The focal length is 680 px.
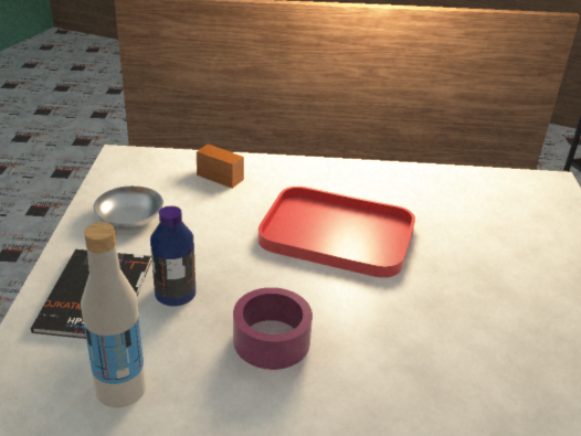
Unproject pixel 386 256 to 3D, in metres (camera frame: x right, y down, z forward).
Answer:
(0.144, 0.058, 1.038)

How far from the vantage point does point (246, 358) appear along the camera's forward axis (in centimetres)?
84.4

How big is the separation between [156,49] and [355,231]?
0.611 metres

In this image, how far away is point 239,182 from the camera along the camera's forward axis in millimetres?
1196

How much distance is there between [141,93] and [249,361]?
79.9 cm

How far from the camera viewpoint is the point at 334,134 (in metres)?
1.483

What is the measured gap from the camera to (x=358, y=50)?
1.375 metres

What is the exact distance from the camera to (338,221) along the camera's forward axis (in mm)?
1110

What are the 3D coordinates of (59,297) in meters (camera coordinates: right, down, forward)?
(-0.317, 0.109, 0.914)

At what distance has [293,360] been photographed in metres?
0.843

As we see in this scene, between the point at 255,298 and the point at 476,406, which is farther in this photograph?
the point at 255,298

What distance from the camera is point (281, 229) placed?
3.558 ft

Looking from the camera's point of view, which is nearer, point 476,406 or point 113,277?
point 113,277

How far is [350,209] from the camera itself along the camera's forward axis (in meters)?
1.141

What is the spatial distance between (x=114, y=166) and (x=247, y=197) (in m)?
0.265

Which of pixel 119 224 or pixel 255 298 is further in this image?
pixel 119 224

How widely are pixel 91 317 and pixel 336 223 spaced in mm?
501
